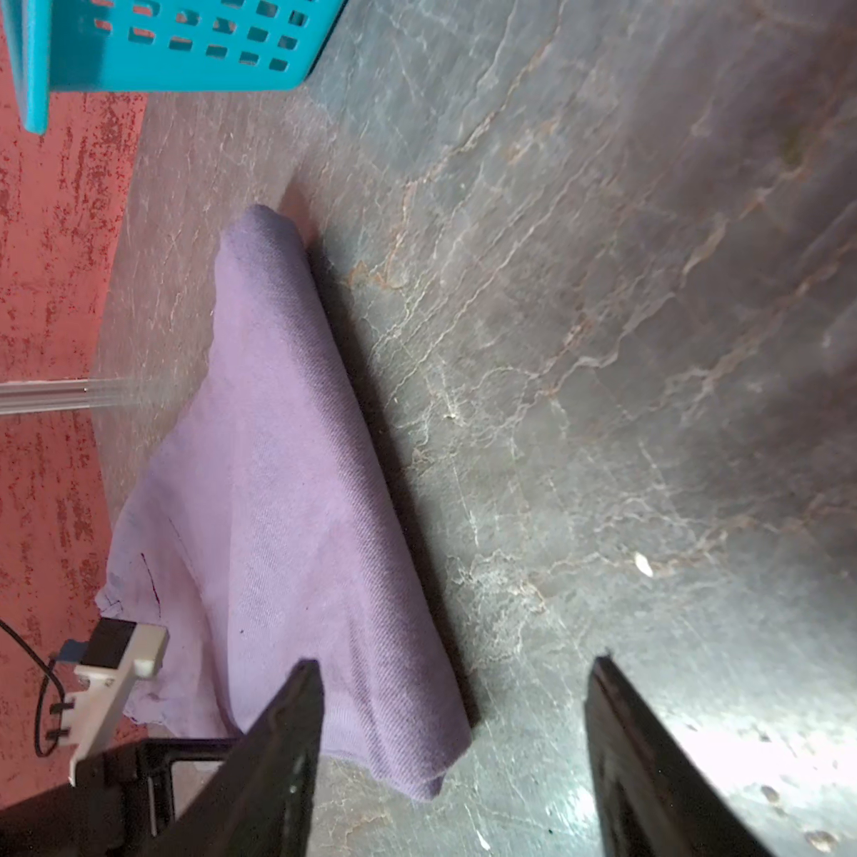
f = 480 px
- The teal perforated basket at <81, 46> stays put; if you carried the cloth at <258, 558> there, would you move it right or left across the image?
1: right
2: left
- 2
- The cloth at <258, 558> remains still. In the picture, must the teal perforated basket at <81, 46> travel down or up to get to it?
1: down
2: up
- 1
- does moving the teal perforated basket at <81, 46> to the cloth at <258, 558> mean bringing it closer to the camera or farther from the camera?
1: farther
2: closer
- 1
